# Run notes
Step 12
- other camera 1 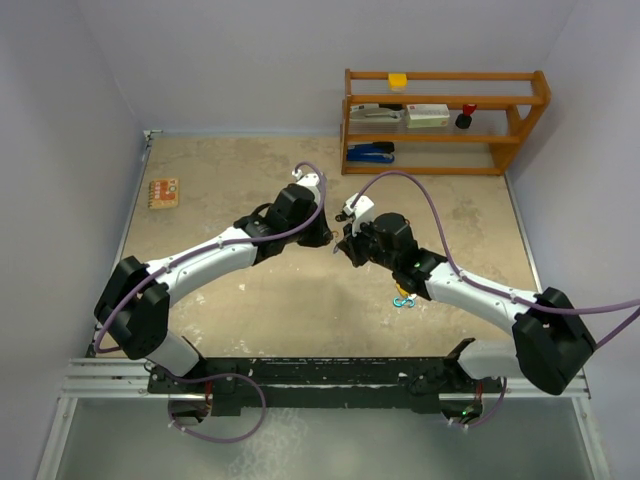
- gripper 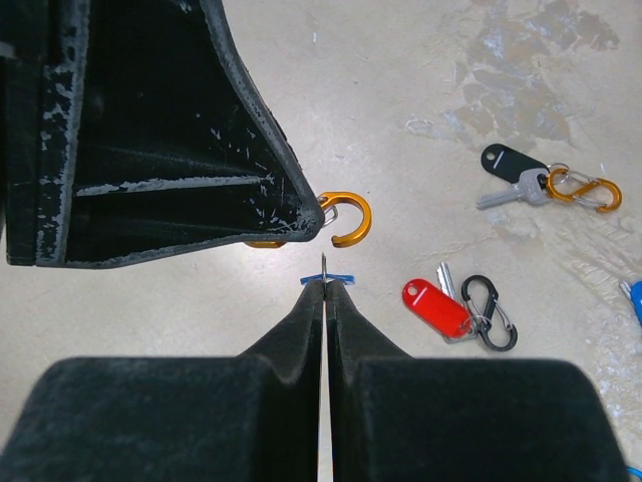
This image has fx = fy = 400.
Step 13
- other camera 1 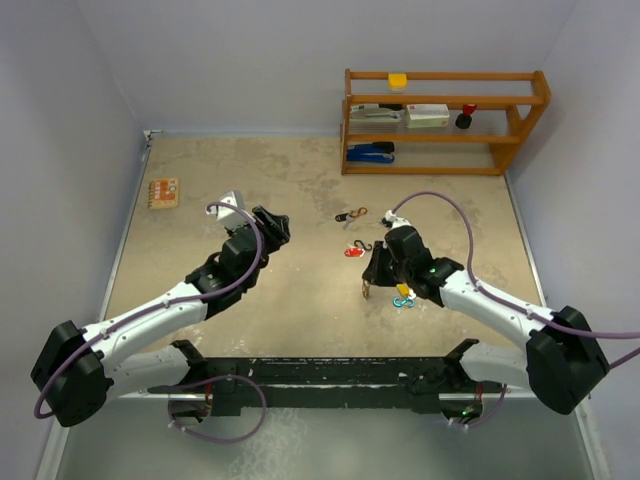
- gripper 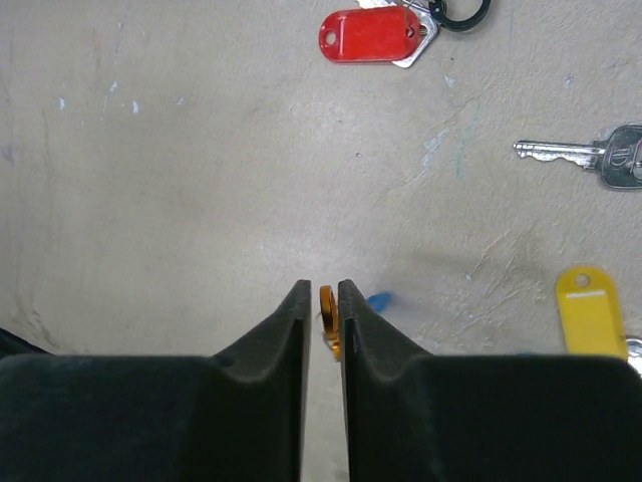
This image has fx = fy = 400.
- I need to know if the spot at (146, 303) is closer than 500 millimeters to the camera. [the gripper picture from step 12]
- yes
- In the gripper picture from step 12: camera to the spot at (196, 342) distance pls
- The depth is 273 millimeters.
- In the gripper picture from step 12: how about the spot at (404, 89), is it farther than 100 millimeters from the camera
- yes
